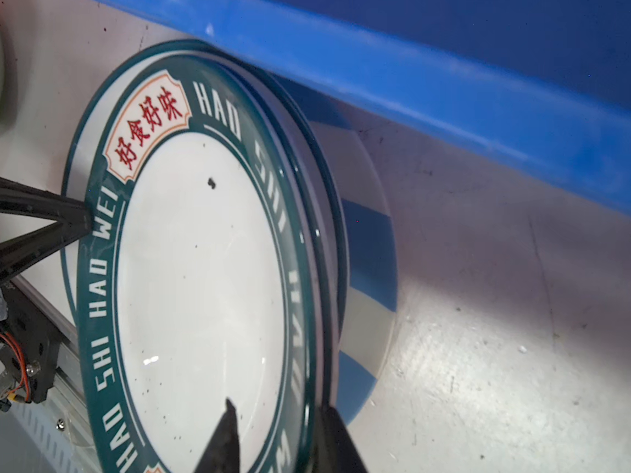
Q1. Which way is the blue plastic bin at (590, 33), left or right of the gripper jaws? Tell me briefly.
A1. Right, no doubt.

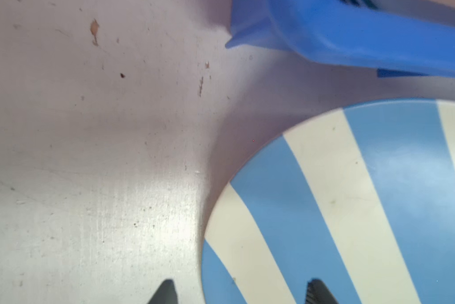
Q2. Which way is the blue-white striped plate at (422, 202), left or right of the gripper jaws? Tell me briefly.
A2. Right, no doubt.

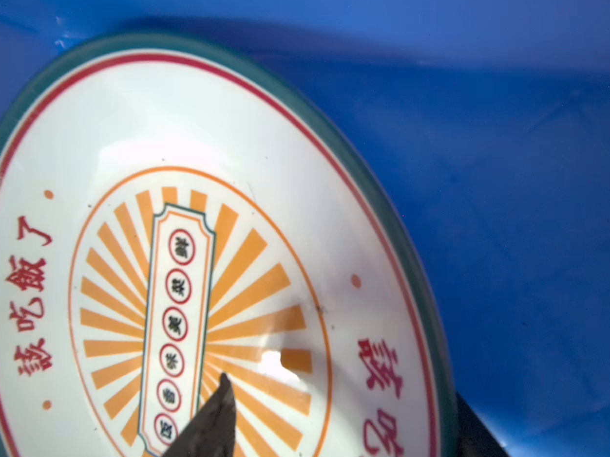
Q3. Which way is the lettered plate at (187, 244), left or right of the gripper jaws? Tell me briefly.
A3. Left, no doubt.

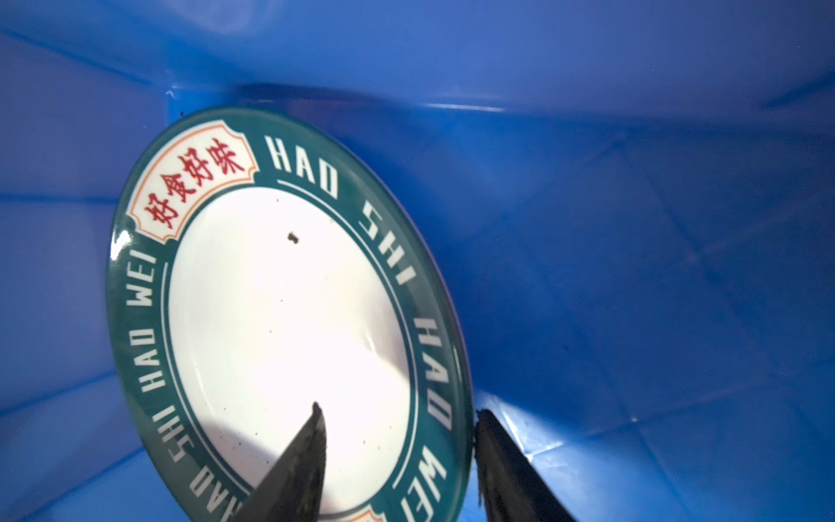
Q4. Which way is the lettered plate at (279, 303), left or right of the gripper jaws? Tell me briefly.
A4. Left, no doubt.

